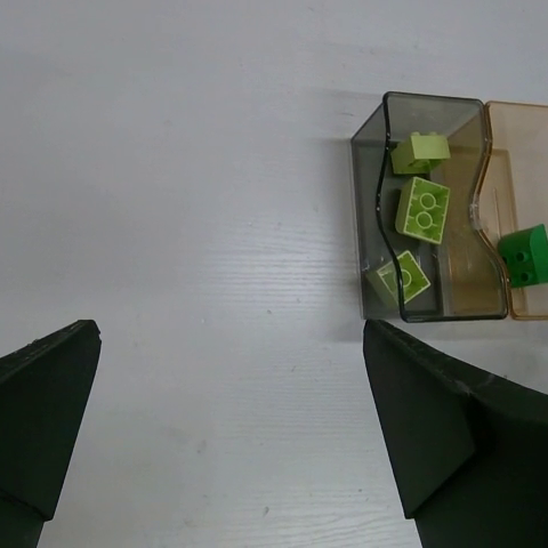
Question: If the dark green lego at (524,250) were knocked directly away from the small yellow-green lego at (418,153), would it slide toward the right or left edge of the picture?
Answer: Right

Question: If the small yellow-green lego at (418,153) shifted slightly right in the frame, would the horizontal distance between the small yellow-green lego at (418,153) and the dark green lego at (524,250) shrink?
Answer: Yes

